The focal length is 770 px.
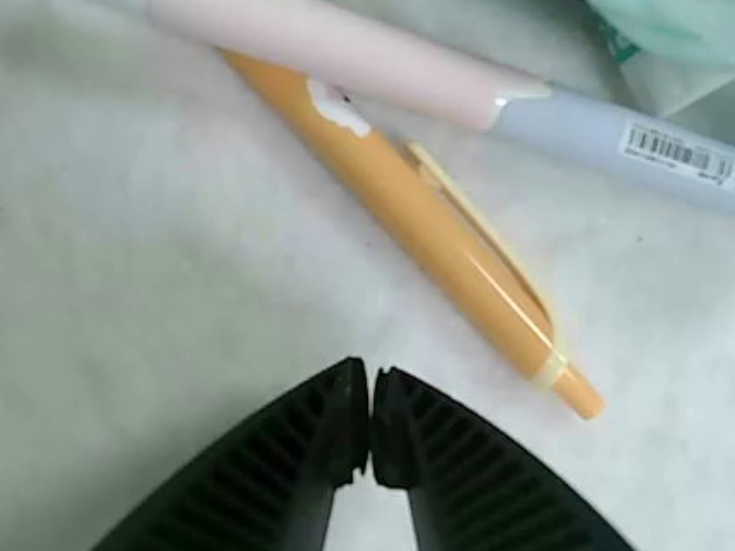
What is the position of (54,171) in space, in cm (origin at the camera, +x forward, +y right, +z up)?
(13.6, -5.2, 1.7)

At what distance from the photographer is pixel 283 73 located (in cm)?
13.3

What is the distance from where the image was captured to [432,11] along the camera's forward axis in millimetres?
143

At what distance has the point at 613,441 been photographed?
135 mm

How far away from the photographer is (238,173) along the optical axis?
13.8 centimetres

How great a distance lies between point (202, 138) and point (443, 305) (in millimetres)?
51

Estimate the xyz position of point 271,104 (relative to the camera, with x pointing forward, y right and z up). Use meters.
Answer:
(0.137, -0.016, 0.030)

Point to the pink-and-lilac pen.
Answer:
[381,64]

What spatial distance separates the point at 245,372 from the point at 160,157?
4.0cm

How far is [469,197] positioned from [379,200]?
0.017 meters

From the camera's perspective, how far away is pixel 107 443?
0.131m

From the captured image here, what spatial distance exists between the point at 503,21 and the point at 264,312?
0.069m

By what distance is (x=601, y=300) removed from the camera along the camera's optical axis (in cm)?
13.7

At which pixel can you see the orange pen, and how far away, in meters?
[434,229], 0.130 meters

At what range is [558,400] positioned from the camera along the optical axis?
13.6 centimetres

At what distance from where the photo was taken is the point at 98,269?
13.4cm
